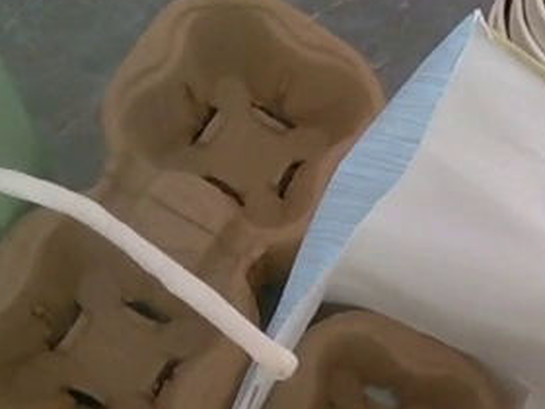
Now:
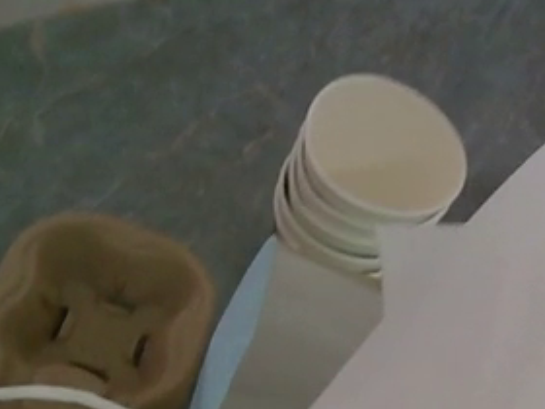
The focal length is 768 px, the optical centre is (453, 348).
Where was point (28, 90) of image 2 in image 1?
out of view
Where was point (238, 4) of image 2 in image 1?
out of view
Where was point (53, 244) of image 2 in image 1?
[210, 22]
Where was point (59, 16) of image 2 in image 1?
out of view
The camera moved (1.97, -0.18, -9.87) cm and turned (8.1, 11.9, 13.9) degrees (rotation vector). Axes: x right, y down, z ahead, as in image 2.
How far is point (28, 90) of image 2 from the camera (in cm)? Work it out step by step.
Same point in image 1: out of view, so can't triangulate
Estimated depth ≈ 52.0 cm
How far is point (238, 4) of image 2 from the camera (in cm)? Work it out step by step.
Same point in image 1: out of view, so can't triangulate
Estimated depth ≈ 62.2 cm
